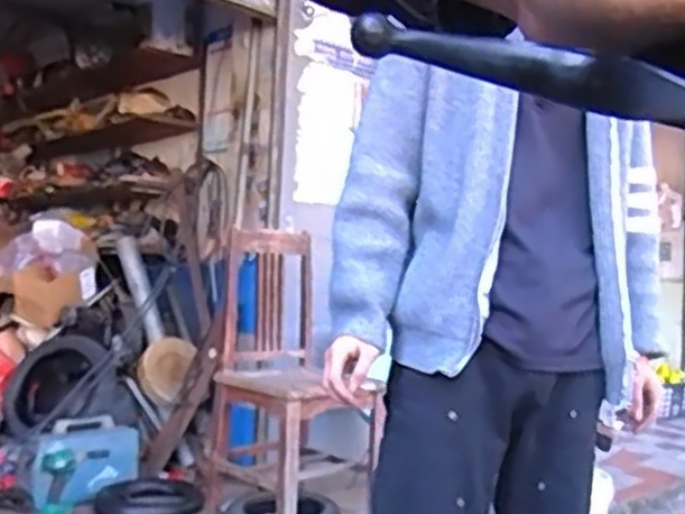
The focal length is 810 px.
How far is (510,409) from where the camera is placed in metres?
1.130

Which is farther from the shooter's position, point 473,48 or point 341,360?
point 341,360

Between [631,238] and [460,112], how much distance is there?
0.377 m

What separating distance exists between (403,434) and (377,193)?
357mm

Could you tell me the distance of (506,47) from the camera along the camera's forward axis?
30.1cm

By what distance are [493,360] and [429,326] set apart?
10.6cm

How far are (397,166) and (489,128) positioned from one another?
154 millimetres

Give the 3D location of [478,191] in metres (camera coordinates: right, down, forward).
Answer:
(0.207, -0.097, 1.179)

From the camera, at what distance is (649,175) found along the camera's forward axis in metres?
1.316

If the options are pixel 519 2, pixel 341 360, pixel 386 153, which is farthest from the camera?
pixel 386 153

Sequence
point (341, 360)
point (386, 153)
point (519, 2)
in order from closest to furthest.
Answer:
point (519, 2)
point (341, 360)
point (386, 153)

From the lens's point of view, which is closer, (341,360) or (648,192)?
(341,360)

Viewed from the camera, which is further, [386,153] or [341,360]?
[386,153]

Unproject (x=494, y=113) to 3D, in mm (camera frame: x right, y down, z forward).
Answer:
(233, -213, 1182)

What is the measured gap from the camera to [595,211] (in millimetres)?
1238

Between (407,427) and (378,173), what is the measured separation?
0.378 m

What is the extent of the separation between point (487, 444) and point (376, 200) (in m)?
0.392

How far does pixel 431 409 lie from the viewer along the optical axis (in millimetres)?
1162

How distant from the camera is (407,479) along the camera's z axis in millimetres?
1128

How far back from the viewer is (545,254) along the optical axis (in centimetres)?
118.7

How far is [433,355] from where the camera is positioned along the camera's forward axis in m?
1.146

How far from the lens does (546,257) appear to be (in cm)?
118.4

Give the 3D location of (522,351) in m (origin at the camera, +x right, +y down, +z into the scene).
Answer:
(0.262, 0.135, 1.127)
